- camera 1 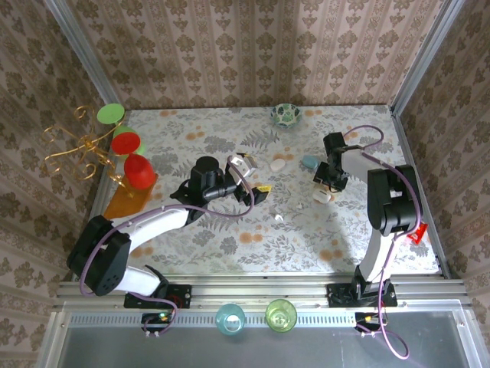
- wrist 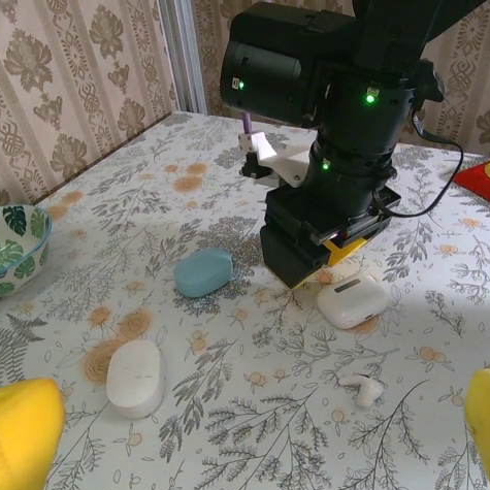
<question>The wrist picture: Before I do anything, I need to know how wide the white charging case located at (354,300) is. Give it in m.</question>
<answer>0.044 m.</answer>
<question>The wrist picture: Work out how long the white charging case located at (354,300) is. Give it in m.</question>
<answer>0.063 m.</answer>
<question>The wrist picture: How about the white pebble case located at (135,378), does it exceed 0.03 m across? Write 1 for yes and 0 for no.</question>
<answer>1</answer>
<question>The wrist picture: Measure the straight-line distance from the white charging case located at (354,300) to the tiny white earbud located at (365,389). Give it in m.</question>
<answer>0.081 m.</answer>
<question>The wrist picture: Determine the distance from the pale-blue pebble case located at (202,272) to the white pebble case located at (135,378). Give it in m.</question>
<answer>0.119 m.</answer>
